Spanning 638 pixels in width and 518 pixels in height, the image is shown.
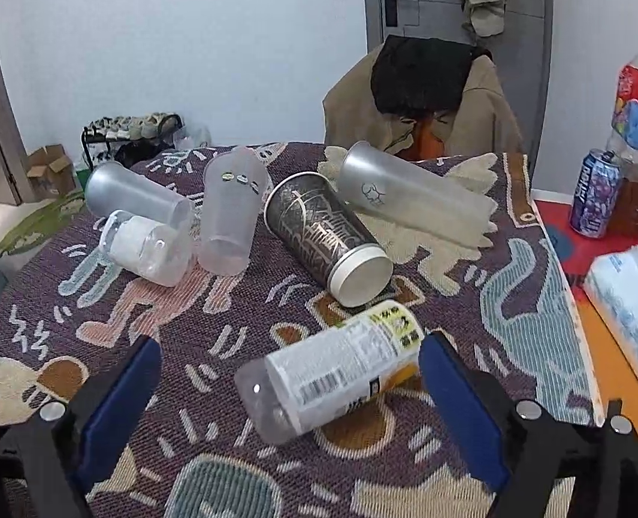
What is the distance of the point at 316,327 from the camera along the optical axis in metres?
0.34

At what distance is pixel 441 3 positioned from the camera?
50.84 inches

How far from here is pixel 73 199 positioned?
2.20 meters

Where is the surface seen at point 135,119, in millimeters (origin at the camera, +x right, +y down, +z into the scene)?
(-1024, -777, 1769)

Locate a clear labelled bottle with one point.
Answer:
(331, 372)

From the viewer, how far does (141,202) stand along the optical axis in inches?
16.87

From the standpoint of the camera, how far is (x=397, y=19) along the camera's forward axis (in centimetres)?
138.4

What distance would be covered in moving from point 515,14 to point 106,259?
71.71 inches

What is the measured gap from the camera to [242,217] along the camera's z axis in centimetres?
39.9

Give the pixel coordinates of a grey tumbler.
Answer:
(136, 193)

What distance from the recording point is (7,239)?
6.133 feet

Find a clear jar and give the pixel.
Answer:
(145, 244)

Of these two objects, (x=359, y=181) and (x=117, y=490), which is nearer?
(x=117, y=490)

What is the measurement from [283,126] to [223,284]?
5.303 feet

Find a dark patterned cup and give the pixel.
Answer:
(328, 235)

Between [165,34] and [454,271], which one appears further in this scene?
[165,34]

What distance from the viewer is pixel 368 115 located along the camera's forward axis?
1.01 meters

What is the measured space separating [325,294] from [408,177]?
0.588 feet

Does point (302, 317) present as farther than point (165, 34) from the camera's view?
No

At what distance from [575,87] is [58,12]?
9.214 feet

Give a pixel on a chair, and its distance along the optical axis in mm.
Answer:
[428, 139], 935 mm

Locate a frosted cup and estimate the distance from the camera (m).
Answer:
(229, 214), 0.394 m

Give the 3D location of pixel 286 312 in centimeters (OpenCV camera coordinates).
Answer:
(-3.1, 5.2, 35.2)
